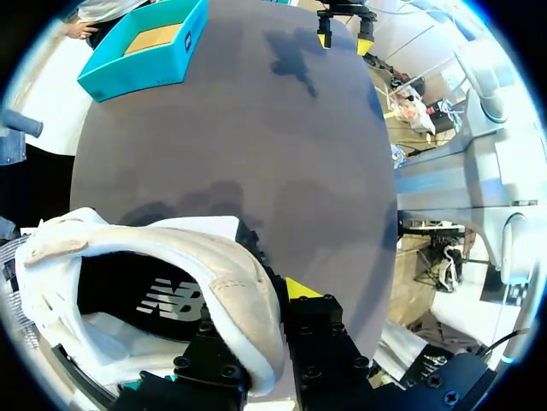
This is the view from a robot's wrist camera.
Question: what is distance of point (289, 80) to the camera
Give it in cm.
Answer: about 40.6 centimeters

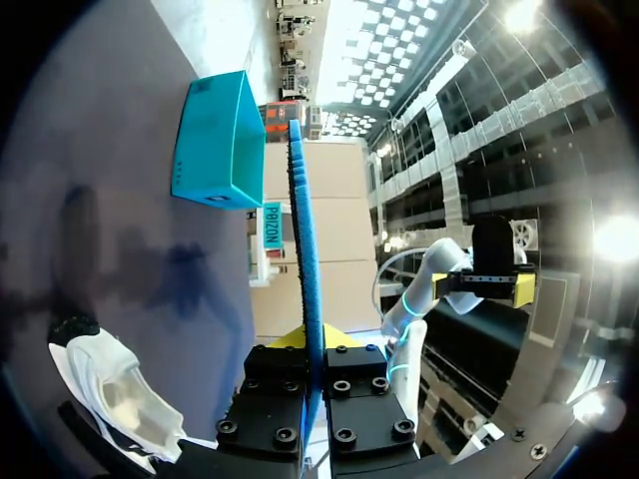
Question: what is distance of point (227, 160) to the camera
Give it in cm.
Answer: about 35.1 centimeters

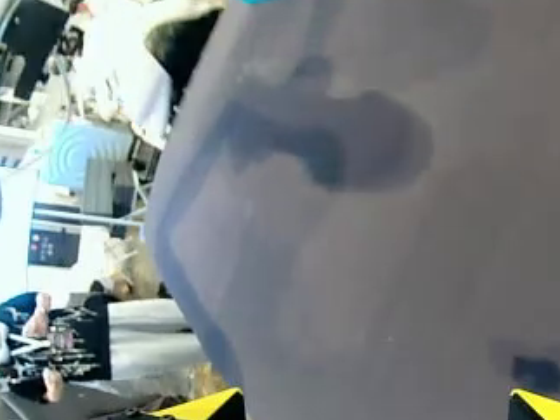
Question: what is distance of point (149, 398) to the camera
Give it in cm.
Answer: about 257.7 centimeters

